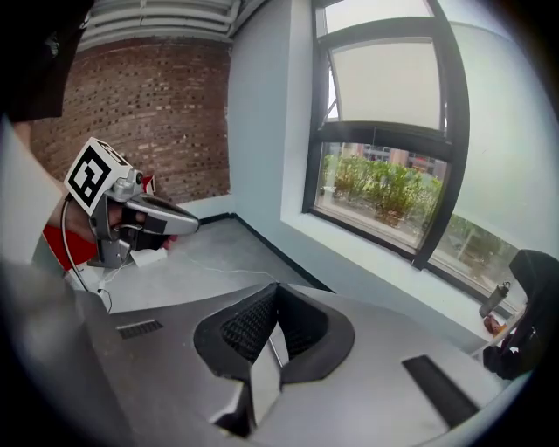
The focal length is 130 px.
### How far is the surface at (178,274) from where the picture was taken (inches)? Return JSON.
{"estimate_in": 35.0}

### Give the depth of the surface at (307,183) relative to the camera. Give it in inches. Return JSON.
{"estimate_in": 39.8}

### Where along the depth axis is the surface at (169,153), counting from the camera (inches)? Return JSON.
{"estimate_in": 43.4}

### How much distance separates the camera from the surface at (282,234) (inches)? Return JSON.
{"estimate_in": 40.4}

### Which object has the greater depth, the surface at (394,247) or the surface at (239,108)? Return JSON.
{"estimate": "surface at (239,108)"}

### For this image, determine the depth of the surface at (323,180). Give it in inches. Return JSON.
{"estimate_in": 41.2}

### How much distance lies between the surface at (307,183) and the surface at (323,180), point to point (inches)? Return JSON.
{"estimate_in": 6.1}

